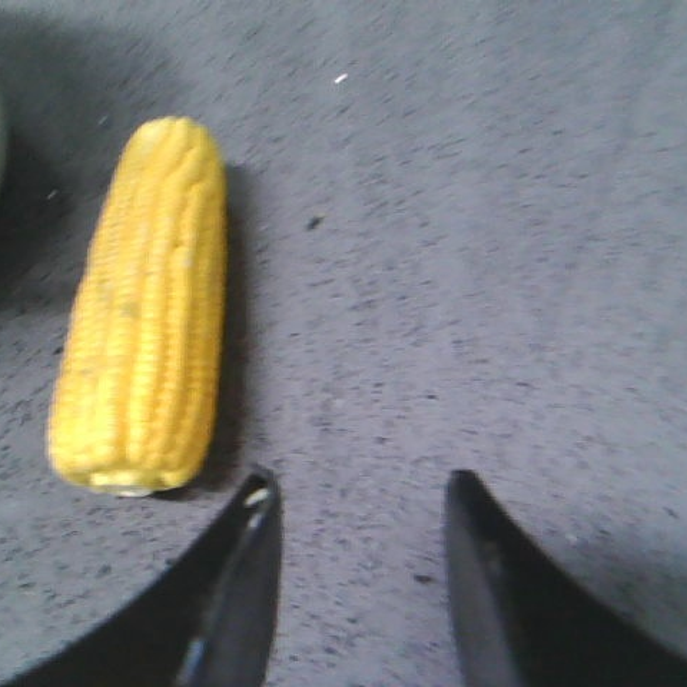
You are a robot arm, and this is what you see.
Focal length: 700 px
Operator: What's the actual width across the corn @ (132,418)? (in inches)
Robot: about 1.9 in
